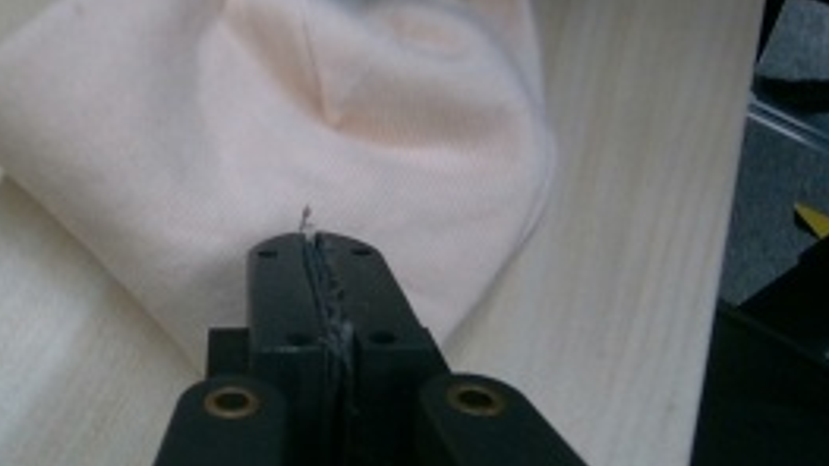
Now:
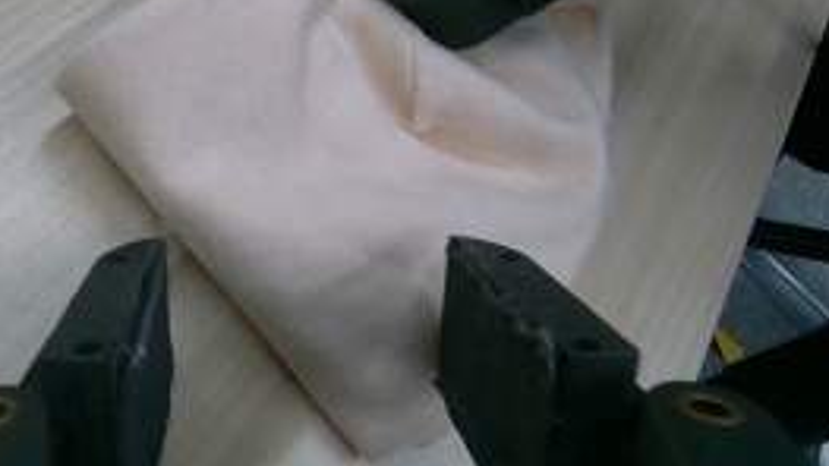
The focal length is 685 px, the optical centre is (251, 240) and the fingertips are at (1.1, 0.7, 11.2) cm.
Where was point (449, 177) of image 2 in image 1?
[368, 166]
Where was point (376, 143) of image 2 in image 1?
[288, 140]
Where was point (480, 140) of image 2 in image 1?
[394, 123]
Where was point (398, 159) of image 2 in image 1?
[314, 153]
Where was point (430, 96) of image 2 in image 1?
[333, 87]
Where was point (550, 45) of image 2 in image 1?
[467, 17]
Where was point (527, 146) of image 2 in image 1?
[444, 122]
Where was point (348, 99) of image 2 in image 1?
[251, 101]
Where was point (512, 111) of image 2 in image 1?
[423, 88]
